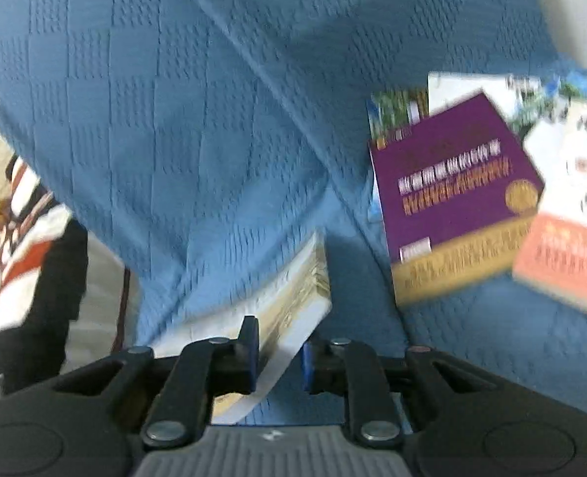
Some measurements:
Let me know the depth of the surface at (170, 73). (Unit: millimetres)
Around 362 mm

From this vantage point, how far off is the surface at (323, 63), in millimetres?
Around 337 mm

What distance separates the surface at (520, 315) from the surface at (170, 73), in millimetres?
Around 401 mm

How much more depth does the surface at (298, 177) have than the surface at (510, 253), in millimetres?
Around 194 mm

Is the surface at (213, 307) in excess of 200 mm from the lens?
Yes

How far is the surface at (107, 241) to the surface at (323, 63), in millimetres?
Around 377 mm

